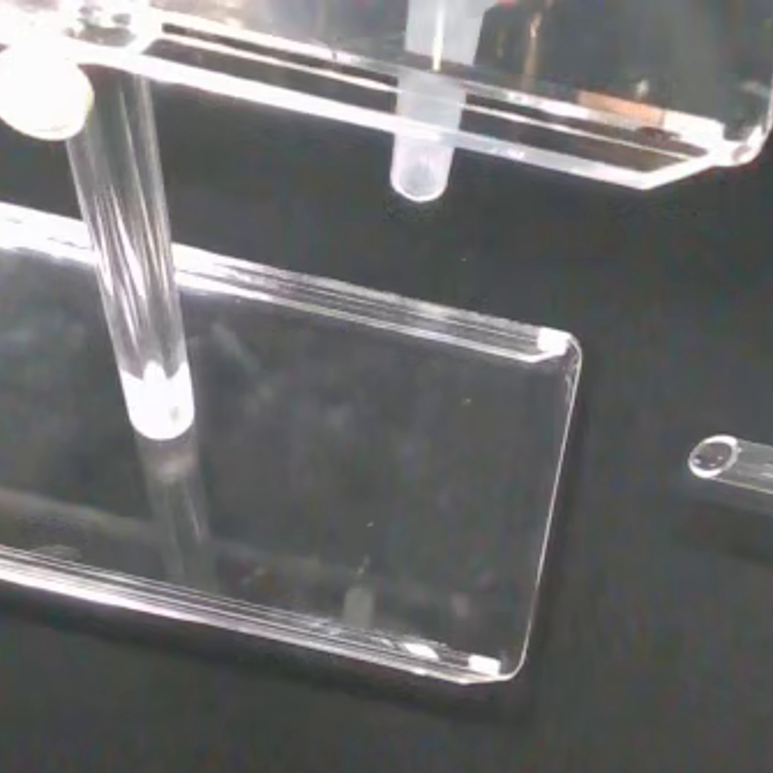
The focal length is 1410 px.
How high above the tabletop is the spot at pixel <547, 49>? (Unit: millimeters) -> 183
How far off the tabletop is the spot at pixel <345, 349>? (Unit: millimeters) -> 0
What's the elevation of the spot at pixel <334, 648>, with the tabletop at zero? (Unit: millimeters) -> 0
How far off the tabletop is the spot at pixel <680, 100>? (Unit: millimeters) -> 184
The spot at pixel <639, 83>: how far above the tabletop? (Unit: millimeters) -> 183
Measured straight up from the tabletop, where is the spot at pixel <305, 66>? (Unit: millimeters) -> 180
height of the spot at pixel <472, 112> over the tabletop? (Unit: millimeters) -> 180
